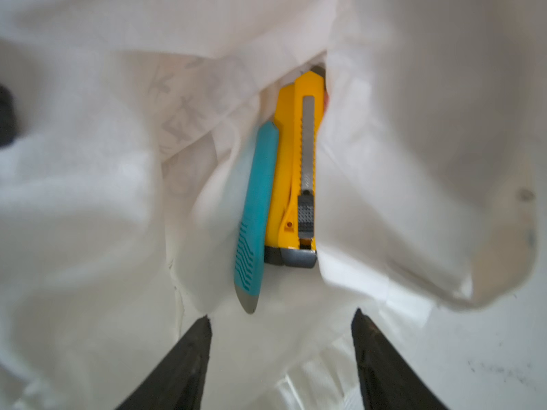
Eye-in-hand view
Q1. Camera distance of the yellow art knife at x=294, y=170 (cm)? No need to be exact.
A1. approx. 19 cm

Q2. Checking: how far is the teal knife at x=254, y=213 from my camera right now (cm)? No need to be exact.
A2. approx. 19 cm

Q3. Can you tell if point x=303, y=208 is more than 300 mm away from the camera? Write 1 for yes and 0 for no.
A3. 0

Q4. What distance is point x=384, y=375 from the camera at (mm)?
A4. approx. 72 mm

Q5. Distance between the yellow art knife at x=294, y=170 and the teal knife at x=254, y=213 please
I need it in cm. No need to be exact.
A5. approx. 5 cm

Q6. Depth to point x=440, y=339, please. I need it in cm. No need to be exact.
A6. approx. 21 cm

